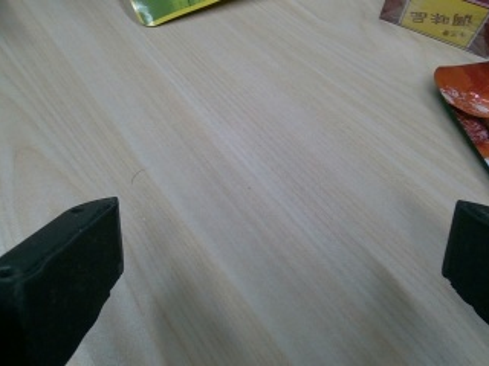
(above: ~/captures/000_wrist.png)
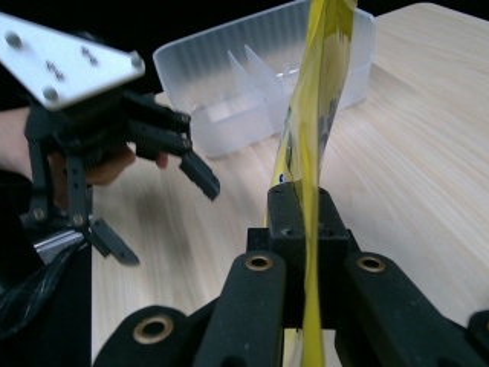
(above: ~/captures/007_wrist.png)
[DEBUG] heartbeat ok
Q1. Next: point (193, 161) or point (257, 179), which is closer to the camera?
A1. point (193, 161)

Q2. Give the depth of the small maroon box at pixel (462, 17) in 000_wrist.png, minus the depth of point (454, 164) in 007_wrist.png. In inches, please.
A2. -5.6

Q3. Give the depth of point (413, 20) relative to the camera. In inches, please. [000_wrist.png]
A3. 6.8

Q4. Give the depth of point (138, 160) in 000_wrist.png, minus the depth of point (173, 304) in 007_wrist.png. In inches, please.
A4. -5.1

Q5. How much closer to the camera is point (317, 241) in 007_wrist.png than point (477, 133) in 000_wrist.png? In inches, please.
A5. 2.5

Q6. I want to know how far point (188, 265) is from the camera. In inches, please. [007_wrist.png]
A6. 11.4

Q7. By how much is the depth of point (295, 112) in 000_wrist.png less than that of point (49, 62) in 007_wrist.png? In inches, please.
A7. 1.6

